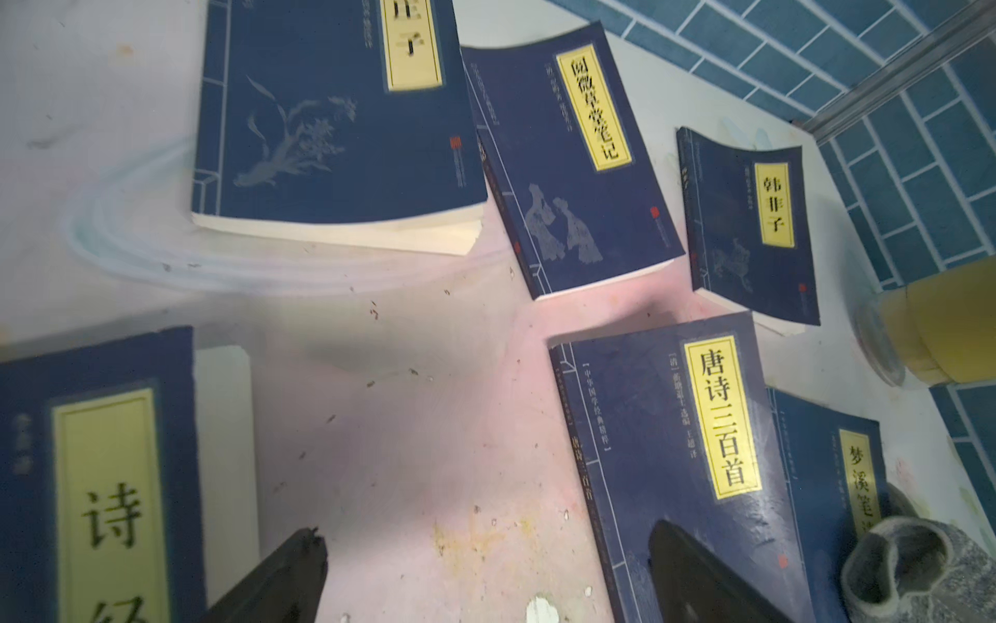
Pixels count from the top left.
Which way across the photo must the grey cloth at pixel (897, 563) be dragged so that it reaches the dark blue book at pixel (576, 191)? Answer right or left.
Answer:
left
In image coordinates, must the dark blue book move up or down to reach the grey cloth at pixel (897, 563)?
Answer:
down
